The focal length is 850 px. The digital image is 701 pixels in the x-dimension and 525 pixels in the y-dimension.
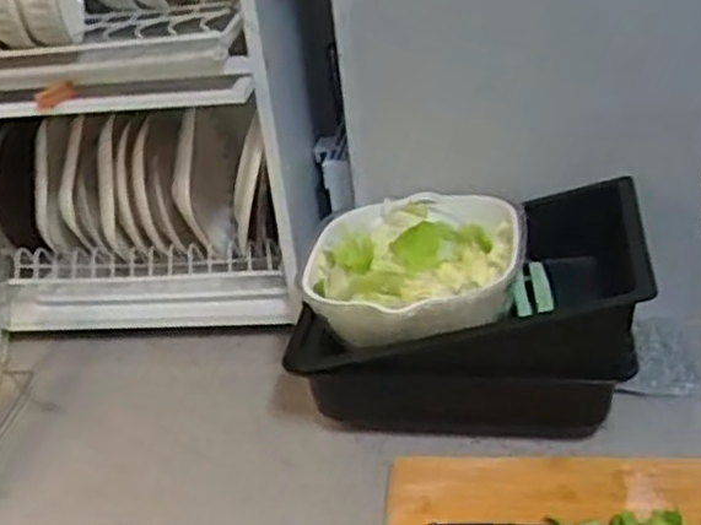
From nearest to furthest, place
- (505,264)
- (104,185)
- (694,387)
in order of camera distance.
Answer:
(505,264)
(694,387)
(104,185)

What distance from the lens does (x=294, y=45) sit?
3.298 ft

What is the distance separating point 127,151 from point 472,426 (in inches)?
20.71

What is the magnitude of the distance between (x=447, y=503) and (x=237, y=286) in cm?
41.5

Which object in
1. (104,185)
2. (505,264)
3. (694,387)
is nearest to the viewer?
(505,264)

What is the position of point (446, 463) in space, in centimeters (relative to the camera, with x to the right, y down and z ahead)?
(9.6, 20.1, 84.9)

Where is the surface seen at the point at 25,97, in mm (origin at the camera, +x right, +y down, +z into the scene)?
(-339, -172, 883)

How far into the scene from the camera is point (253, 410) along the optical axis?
3.311 ft

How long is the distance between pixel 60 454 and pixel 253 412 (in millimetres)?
223

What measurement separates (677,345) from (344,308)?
1.498 ft

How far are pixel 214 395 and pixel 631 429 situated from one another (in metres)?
0.497

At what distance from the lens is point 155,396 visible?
1.048m

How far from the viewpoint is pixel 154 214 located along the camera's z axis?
1.069 m

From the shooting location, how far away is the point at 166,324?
1.097 m

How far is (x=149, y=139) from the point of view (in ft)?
3.383

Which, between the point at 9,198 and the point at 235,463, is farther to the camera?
the point at 9,198

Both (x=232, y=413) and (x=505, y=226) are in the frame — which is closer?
(x=505, y=226)

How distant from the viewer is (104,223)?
3.542 ft

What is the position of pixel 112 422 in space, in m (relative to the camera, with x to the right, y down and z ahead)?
(-0.284, 0.191, 1.010)

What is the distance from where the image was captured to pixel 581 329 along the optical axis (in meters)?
0.776

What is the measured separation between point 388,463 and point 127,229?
0.453m

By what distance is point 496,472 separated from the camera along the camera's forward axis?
831 mm
